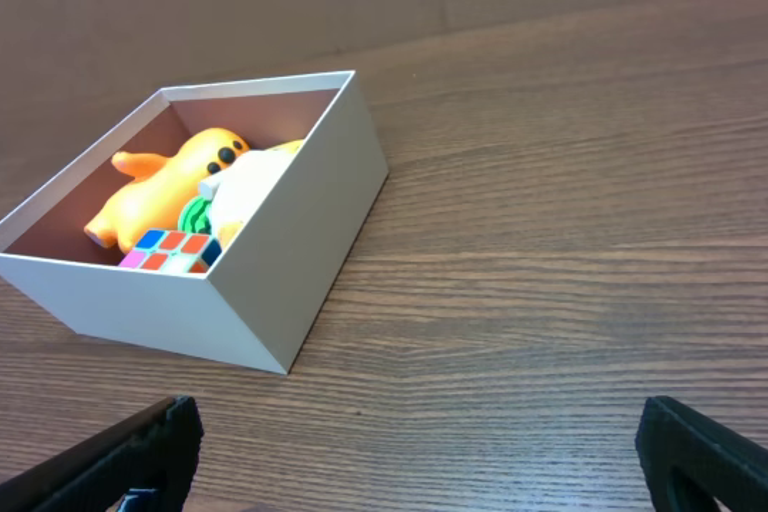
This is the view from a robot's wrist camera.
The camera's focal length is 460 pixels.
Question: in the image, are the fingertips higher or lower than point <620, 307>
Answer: lower

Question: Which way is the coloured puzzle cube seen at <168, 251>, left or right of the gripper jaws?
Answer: left

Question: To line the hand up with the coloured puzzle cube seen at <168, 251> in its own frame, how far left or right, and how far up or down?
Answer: left by 0.154 m, down by 0.046 m

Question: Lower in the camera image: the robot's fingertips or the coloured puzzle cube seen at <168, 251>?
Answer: the robot's fingertips

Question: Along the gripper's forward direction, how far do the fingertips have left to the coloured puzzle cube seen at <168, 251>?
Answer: 0.189 m

